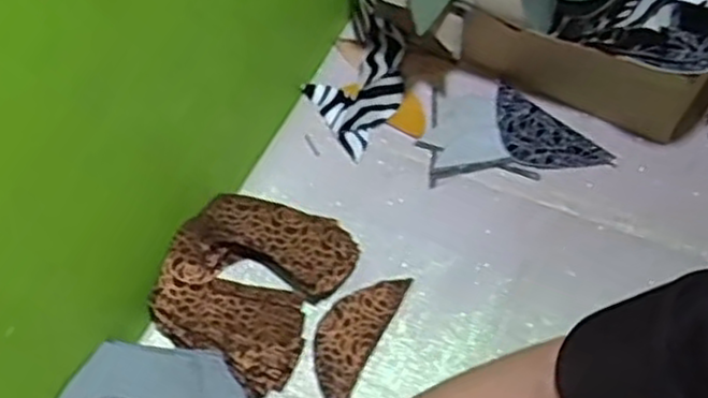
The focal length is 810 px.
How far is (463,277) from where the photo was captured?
0.69 meters

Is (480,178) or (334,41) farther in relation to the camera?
(334,41)

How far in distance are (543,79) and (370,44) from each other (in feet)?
0.60

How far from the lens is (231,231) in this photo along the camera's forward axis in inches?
27.68

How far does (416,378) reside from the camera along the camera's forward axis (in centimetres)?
65.3

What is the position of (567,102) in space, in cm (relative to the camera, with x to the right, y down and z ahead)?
(20.3, -9.2, 76.5)

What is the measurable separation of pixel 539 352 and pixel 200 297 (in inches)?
13.60

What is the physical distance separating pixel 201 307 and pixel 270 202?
0.372 ft

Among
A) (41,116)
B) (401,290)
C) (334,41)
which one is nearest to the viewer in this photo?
(41,116)

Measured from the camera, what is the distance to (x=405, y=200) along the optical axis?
0.74 meters

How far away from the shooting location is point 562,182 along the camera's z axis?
72.8 cm

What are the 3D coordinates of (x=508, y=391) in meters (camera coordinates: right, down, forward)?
(0.078, 0.097, 0.403)

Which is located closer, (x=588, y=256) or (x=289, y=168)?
(x=588, y=256)

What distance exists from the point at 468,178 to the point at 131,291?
1.032 feet

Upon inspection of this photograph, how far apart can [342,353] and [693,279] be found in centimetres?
34.4

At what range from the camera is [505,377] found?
0.41 m

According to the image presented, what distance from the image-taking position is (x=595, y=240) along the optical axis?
27.48 inches

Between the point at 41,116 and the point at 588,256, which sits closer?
the point at 41,116

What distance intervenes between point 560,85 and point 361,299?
0.900 ft

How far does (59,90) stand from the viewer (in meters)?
0.56

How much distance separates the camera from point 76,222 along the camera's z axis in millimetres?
605

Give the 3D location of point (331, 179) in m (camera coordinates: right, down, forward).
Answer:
(-0.021, -0.018, 0.757)

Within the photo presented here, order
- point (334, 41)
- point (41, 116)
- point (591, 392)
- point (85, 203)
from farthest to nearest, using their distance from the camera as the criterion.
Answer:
point (334, 41) → point (85, 203) → point (41, 116) → point (591, 392)
